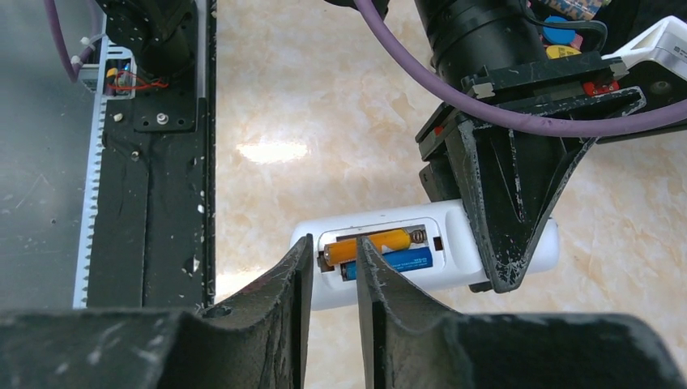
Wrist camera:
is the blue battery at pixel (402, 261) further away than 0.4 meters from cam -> no
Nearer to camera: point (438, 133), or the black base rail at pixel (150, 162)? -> point (438, 133)
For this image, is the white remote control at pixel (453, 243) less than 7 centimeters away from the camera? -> no
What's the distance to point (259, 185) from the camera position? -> 41.7 centimeters
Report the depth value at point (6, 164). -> 38.3 centimeters
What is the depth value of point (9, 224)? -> 36.6 centimeters
